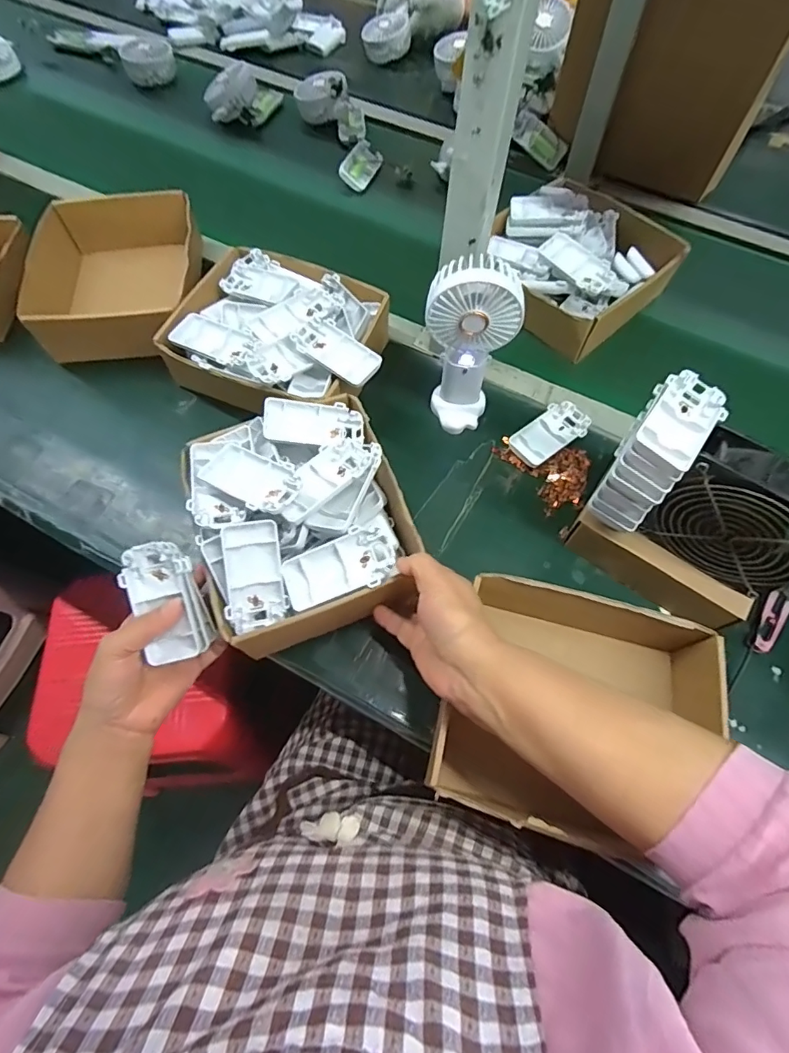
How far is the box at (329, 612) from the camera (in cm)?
45.7
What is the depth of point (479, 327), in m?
0.476
